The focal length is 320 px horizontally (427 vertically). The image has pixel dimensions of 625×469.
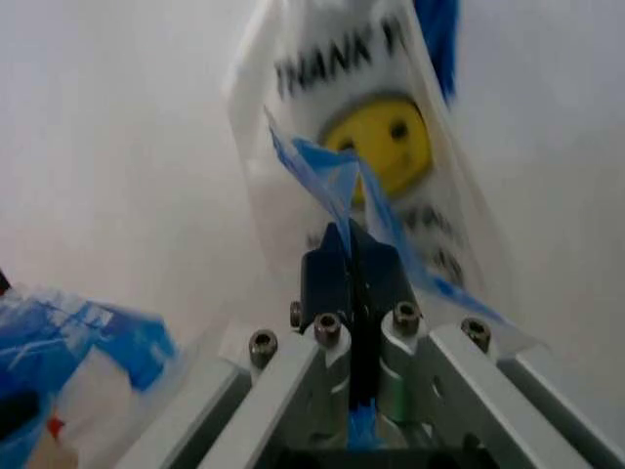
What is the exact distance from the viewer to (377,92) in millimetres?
323

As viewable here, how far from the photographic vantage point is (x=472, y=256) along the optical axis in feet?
1.150

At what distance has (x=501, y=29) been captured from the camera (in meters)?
0.295

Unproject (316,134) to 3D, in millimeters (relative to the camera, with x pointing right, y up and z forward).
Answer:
(9, 81, 345)

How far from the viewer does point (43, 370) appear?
144 millimetres

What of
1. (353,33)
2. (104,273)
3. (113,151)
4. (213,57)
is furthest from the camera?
(104,273)

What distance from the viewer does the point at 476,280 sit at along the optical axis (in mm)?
354

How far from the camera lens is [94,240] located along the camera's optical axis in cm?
54.7

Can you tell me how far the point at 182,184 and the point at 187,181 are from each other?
11 millimetres

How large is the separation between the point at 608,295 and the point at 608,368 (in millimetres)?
86

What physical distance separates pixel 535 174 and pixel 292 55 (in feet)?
0.893

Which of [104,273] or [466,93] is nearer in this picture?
[466,93]

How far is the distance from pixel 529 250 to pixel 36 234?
0.788m

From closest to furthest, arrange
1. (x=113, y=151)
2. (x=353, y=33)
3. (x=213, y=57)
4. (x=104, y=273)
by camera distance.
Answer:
(x=353, y=33), (x=213, y=57), (x=113, y=151), (x=104, y=273)

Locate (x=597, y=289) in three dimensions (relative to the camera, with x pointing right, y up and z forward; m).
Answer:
(0.332, -0.048, 0.360)

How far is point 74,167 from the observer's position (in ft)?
1.622

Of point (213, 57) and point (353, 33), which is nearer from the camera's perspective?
point (353, 33)

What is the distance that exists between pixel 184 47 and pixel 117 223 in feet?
0.862

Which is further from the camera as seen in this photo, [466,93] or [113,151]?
[113,151]

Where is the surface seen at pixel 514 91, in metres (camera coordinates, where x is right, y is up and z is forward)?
(0.203, 0.105, 0.310)

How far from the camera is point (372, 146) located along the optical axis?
341 millimetres

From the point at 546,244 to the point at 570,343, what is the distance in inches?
4.60

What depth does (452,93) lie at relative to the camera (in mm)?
322
